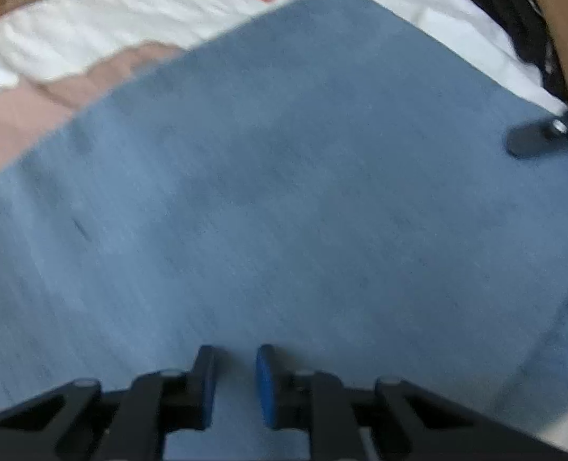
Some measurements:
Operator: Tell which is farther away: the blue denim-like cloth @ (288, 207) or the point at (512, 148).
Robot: The point at (512, 148).
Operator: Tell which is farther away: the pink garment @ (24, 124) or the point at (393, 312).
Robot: The pink garment @ (24, 124).
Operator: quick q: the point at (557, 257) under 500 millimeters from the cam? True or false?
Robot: True.
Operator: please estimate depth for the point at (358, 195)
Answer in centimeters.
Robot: 19.7 centimeters.
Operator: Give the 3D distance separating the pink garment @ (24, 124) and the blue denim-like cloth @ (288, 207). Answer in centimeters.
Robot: 17.2 centimeters.
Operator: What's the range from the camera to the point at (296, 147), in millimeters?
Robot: 203 millimeters.
